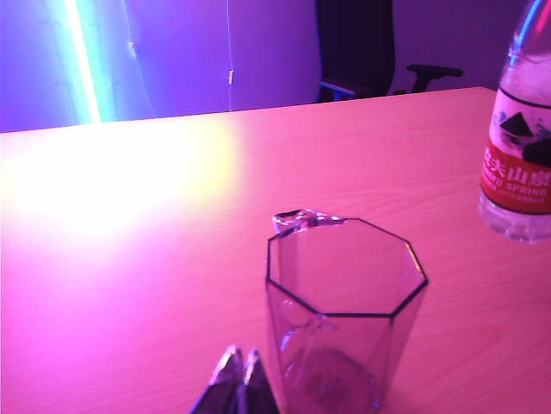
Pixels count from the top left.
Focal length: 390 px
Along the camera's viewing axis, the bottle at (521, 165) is 25.8 centimetres out.
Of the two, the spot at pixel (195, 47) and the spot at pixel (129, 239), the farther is the spot at pixel (195, 47).
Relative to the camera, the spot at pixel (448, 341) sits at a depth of 28.5 centimetres.
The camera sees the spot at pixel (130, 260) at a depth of 35.4 centimetres.
